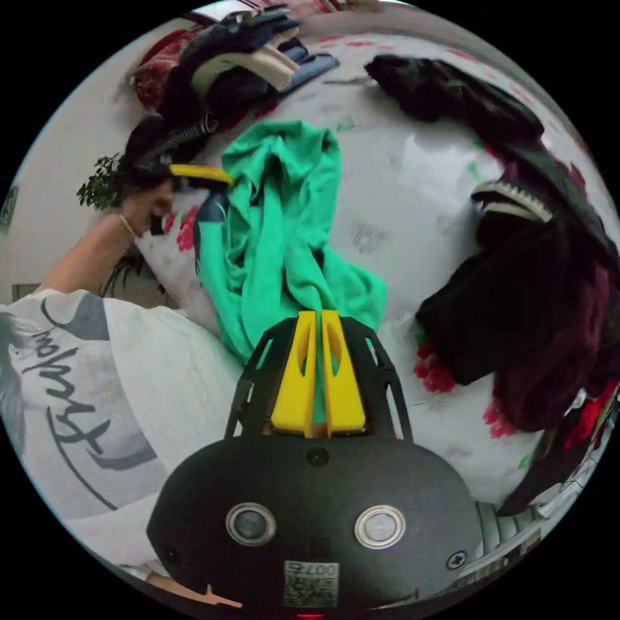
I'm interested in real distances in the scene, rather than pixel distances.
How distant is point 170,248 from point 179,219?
11.0 centimetres

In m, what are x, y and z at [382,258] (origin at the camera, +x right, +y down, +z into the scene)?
(0.117, -0.098, 0.282)

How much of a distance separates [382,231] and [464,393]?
1.067ft

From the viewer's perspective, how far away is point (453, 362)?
23.1 cm

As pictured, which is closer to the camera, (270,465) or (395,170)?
(270,465)

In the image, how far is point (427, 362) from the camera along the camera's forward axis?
0.897 feet

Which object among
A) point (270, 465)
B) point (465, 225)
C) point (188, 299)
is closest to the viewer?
point (270, 465)

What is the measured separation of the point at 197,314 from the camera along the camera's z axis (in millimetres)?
431

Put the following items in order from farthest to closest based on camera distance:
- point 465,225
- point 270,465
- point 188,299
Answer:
point 188,299 → point 465,225 → point 270,465

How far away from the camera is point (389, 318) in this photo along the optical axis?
0.289m

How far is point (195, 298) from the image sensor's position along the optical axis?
438 mm

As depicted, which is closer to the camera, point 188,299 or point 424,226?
point 424,226

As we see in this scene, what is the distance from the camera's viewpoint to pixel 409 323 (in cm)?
28.0

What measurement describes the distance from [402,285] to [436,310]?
0.068 meters

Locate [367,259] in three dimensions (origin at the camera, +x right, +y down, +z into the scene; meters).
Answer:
(0.093, -0.096, 0.291)

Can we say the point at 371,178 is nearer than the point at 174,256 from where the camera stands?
Yes

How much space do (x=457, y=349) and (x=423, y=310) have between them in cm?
8.1

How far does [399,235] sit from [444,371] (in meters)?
0.245

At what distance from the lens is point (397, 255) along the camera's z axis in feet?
0.894

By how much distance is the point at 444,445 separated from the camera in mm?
253

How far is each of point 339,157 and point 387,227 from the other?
0.185m

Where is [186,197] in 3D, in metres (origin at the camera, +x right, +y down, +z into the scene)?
(-0.460, -0.436, 0.493)

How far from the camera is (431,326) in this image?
0.249m
